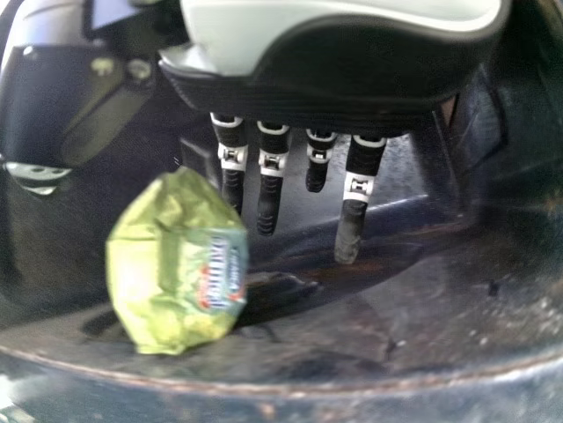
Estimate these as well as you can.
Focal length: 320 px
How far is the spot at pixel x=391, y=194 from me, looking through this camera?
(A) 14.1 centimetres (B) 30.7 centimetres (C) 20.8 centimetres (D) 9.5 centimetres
(B) 30.7 centimetres
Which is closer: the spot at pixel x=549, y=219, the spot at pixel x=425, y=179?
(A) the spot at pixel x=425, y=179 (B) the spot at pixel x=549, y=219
(B) the spot at pixel x=549, y=219
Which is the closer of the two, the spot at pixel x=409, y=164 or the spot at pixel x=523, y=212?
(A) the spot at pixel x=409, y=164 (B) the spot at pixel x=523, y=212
(B) the spot at pixel x=523, y=212
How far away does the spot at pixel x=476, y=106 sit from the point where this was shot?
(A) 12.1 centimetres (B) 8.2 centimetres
(A) 12.1 centimetres
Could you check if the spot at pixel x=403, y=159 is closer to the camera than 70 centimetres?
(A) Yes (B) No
(A) Yes
